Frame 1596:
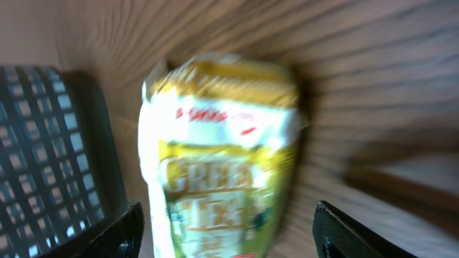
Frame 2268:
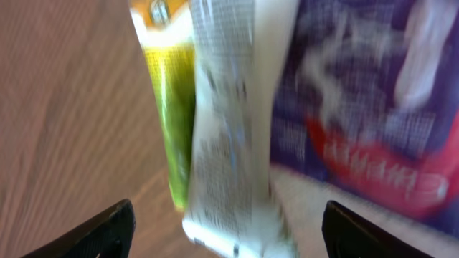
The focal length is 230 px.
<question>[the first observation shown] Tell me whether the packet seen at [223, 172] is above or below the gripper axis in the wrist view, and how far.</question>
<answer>up: 0.010 metres</answer>
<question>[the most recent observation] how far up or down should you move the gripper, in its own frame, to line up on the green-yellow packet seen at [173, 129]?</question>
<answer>up: 0.015 metres</answer>
